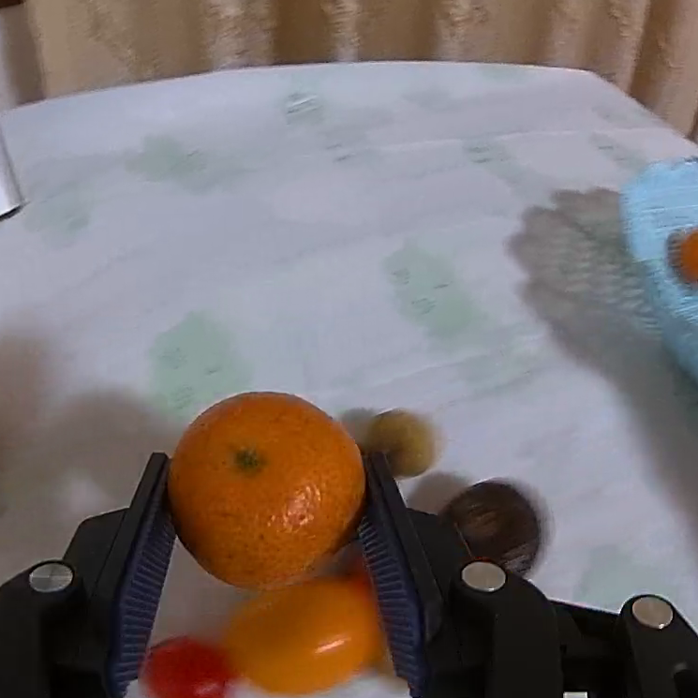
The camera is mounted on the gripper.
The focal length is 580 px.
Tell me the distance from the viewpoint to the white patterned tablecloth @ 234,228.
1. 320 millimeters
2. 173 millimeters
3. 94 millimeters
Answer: 1
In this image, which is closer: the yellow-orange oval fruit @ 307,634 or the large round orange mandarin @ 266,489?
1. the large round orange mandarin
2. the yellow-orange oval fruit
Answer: 1
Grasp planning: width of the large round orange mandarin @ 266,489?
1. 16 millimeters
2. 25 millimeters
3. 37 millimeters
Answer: 3
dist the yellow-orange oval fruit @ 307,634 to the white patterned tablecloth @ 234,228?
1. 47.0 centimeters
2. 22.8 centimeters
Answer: 2
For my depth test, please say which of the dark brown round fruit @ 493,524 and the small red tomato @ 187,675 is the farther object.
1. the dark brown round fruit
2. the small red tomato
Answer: 1
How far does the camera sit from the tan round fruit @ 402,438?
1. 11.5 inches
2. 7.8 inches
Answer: 2
